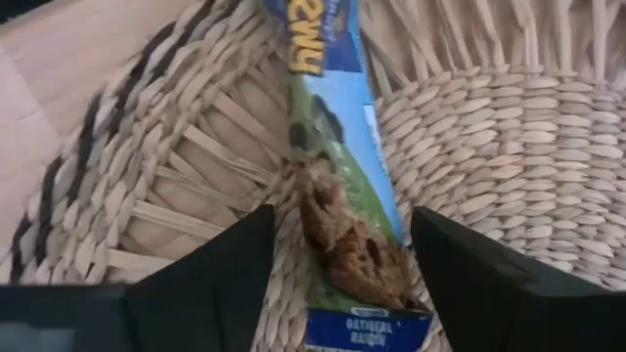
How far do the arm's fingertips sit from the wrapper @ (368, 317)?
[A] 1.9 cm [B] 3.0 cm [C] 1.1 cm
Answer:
B
